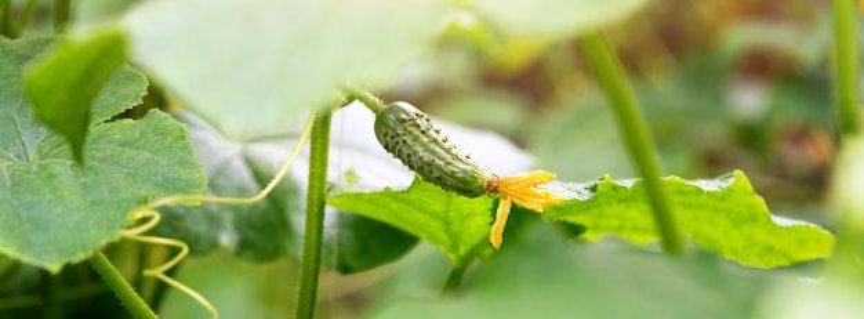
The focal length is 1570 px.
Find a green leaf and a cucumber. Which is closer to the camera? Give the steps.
Green leaf: at (289, 195), depth ≈ 62.8 cm
Cucumber: at (428, 149), depth ≈ 48.9 cm
Depths: 48.9 < 62.8
Closer: cucumber
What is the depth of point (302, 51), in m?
0.34
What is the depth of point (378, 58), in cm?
34.0
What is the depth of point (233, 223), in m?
0.62
